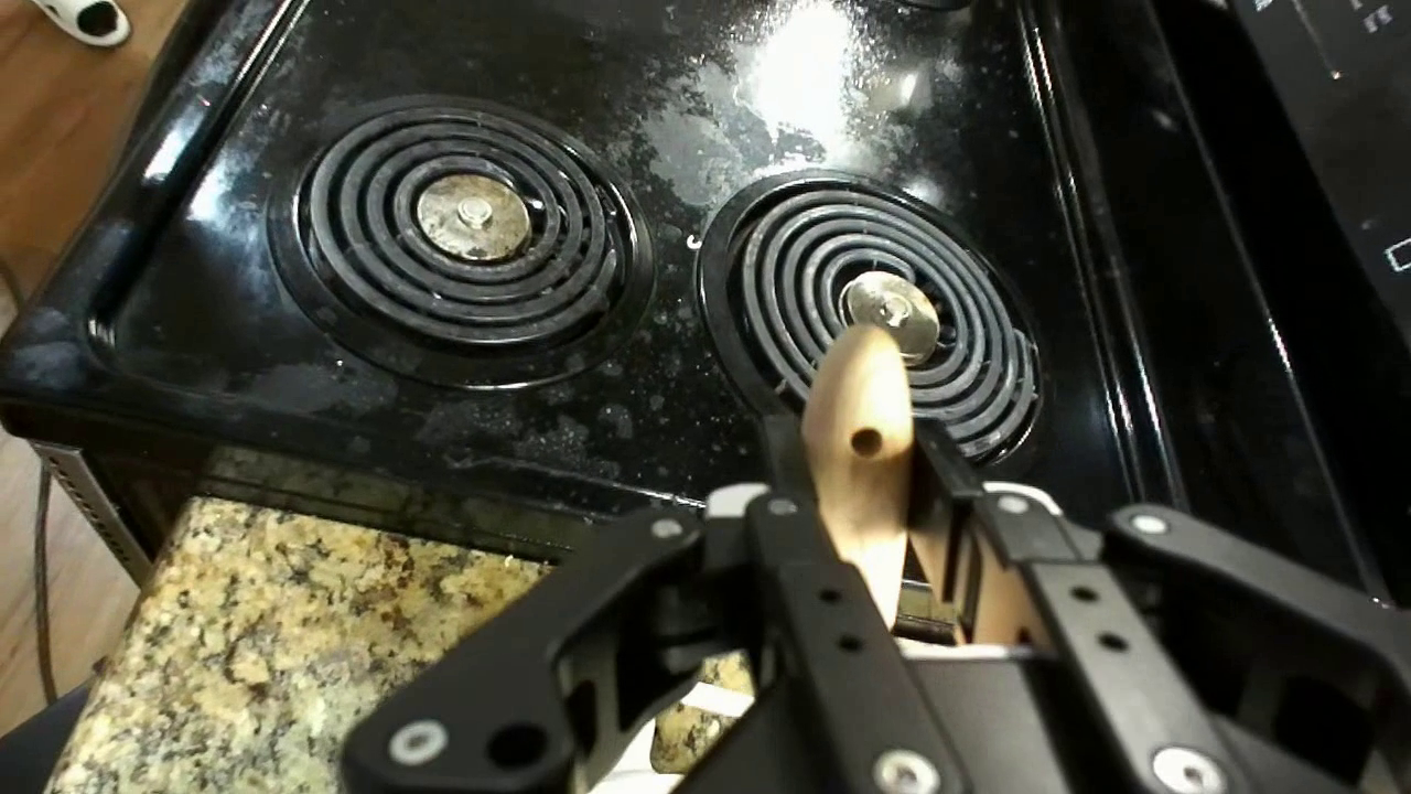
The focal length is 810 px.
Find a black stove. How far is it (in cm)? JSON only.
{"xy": [492, 238], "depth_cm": 39.8}
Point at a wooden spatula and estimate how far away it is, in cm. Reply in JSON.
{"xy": [860, 395], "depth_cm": 15.8}
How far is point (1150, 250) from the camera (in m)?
0.540
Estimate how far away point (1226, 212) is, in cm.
49.1
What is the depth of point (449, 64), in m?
0.462
